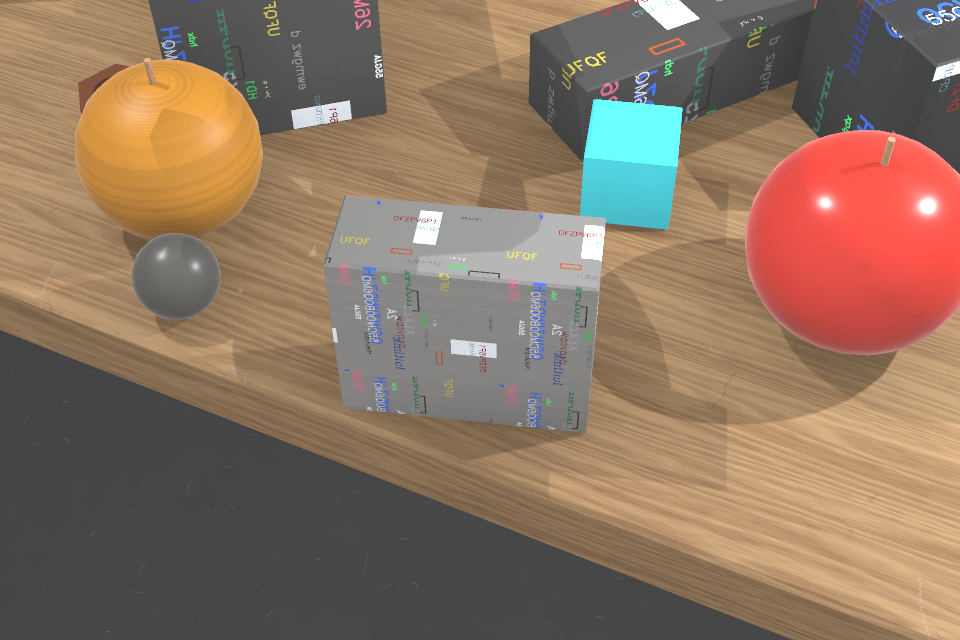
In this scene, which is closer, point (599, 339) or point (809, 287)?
point (809, 287)

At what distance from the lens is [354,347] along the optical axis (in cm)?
41.0

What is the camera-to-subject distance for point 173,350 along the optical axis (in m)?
0.45

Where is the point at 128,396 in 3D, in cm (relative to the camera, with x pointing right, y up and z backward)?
(-35.8, -7.8, -128.8)

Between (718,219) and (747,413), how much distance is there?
0.10m

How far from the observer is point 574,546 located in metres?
0.42

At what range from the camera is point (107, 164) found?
17.67 inches

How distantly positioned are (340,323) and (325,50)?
0.15 meters

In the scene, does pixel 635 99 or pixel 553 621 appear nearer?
pixel 635 99

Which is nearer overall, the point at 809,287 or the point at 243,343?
the point at 809,287

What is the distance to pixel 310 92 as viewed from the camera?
523 millimetres

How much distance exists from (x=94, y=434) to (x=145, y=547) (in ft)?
0.49

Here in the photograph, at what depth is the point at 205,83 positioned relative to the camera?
1.511 feet

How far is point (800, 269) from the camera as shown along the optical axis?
410 millimetres

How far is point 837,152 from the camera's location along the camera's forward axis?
1.365 feet

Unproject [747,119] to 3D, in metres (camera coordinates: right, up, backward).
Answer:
(0.114, 0.085, -0.537)

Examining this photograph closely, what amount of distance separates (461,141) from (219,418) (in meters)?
0.80
